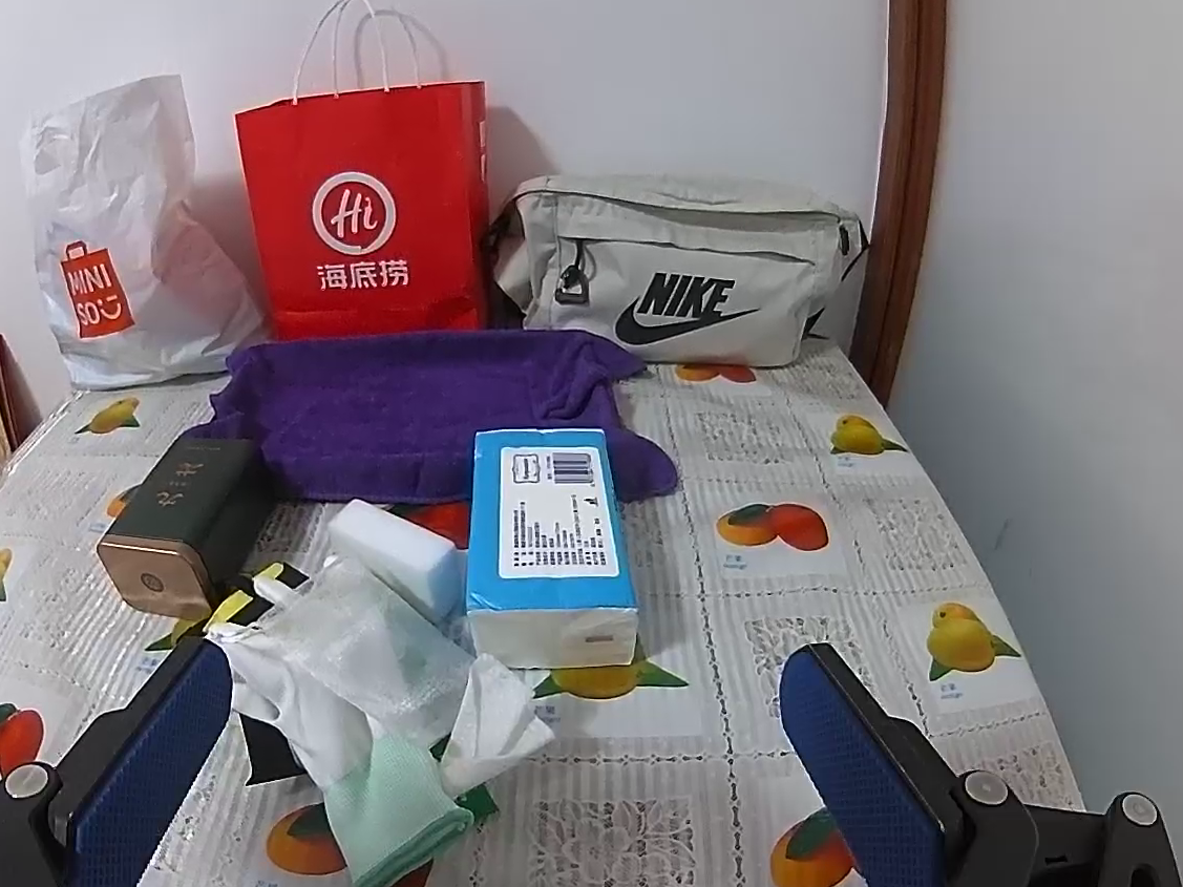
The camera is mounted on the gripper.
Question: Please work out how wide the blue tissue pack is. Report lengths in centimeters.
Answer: ~8.7 centimeters.

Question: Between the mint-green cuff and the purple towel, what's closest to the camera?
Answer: The mint-green cuff.

